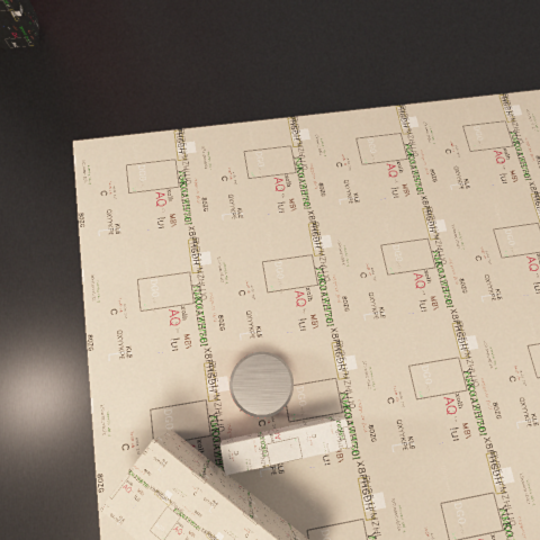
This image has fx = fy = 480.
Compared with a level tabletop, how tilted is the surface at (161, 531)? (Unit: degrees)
0
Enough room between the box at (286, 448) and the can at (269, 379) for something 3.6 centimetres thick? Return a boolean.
false
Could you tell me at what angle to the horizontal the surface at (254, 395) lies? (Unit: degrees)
0
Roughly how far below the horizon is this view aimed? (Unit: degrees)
75
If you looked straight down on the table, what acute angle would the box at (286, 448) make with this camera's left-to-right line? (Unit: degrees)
11
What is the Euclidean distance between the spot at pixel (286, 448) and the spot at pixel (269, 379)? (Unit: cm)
9.1
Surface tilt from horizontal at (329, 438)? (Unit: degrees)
0
